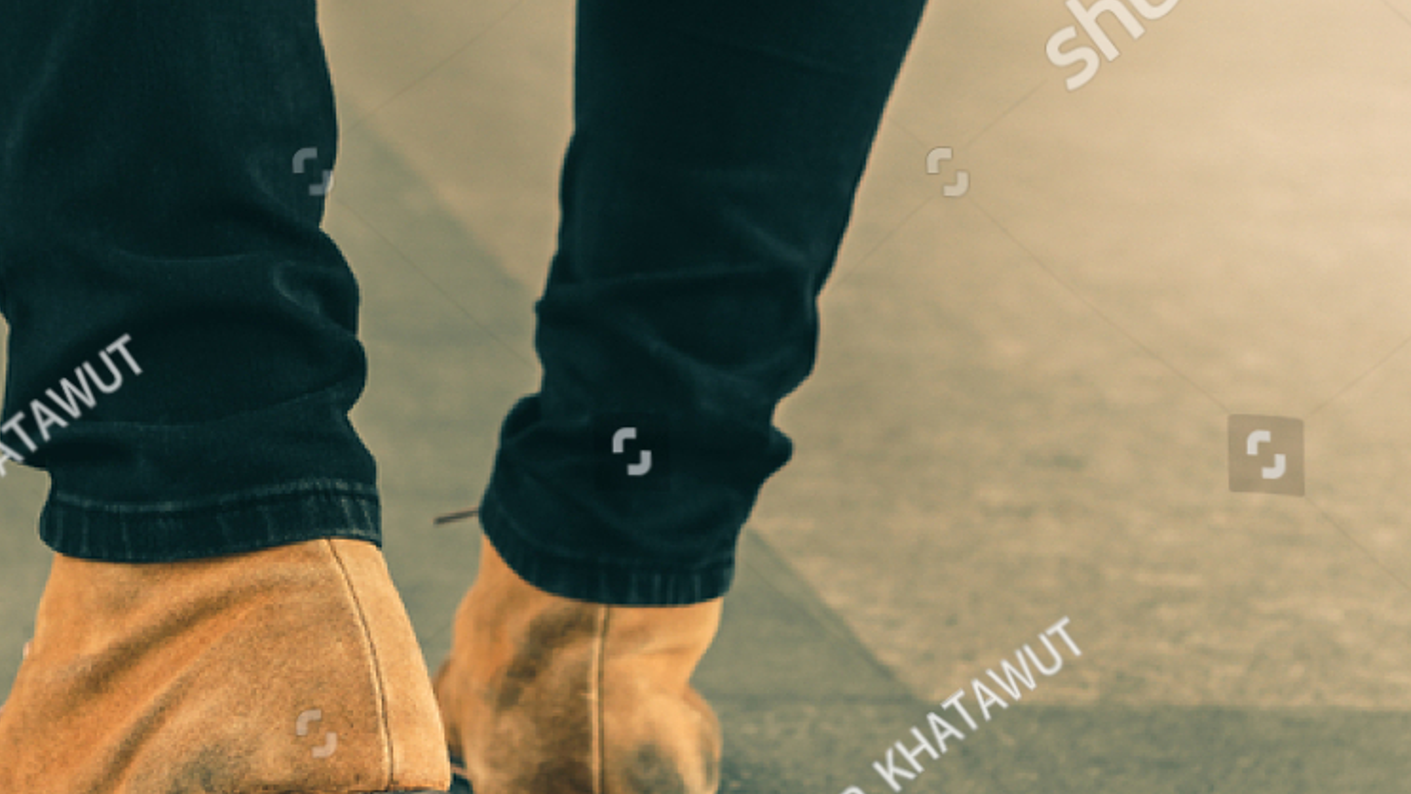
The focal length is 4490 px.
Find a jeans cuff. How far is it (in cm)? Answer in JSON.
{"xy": [209, 523], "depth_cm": 141.2}
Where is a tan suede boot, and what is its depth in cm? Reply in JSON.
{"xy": [164, 791], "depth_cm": 141.7}
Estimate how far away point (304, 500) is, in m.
1.42
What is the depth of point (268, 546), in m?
1.42
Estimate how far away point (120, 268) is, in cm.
138.7
